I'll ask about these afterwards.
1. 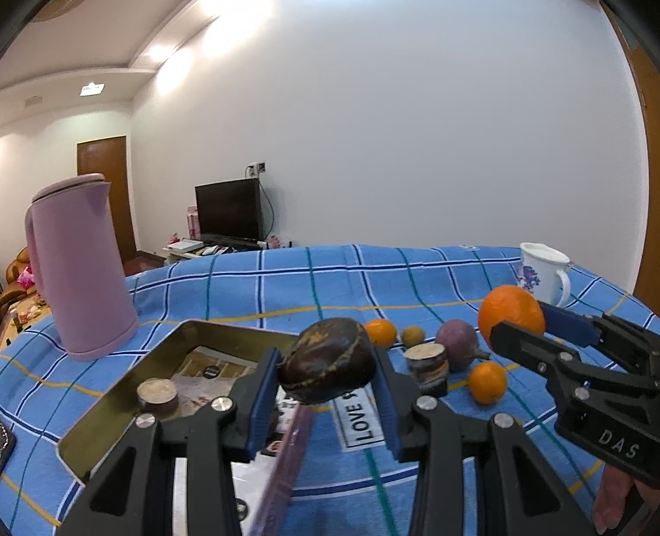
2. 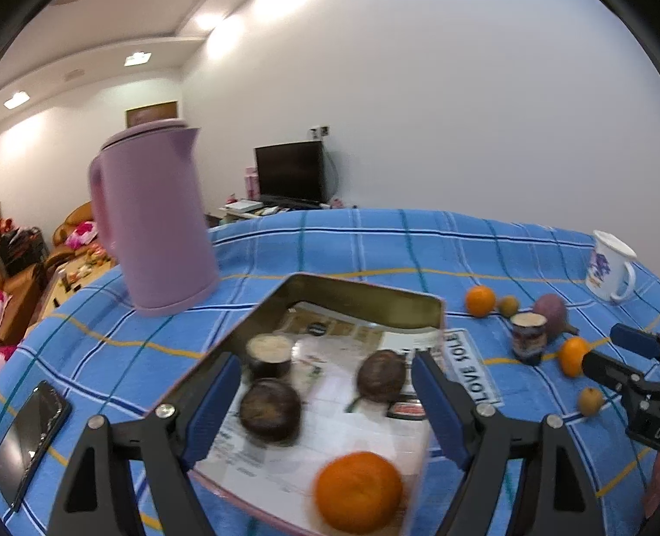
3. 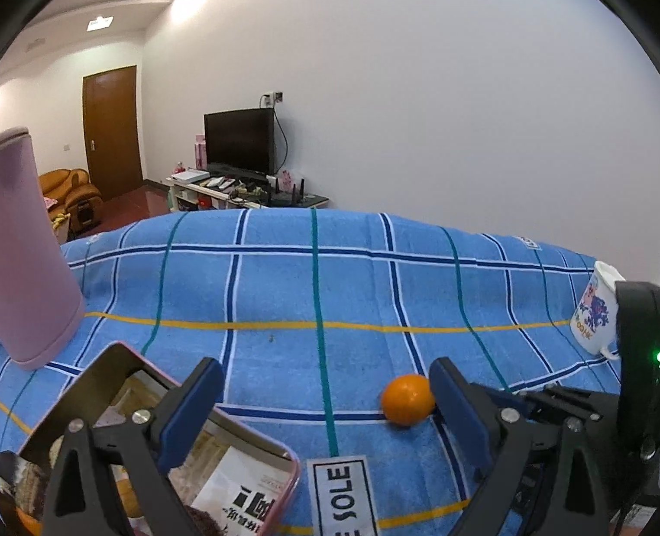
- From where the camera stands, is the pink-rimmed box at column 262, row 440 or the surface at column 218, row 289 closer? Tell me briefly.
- The pink-rimmed box at column 262, row 440.
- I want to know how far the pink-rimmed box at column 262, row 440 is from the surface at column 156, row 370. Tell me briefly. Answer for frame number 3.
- Close to 8.5 centimeters.
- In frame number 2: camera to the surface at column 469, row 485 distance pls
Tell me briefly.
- That's 4.0 centimeters.
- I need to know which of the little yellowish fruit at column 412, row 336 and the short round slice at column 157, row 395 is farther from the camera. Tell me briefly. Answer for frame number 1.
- Looks like the little yellowish fruit.
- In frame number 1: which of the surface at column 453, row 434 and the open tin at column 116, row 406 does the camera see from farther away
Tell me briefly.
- The open tin at column 116, row 406 is deeper.
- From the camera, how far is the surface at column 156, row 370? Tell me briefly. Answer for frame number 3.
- Roughly 13.1 centimeters from the viewpoint.
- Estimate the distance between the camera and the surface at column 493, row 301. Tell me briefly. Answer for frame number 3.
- About 26.4 centimeters from the camera.
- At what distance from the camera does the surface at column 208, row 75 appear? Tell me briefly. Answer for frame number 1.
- Approximately 180.4 centimeters.
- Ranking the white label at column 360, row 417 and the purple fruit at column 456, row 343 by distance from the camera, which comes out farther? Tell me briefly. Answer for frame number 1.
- The purple fruit is further.
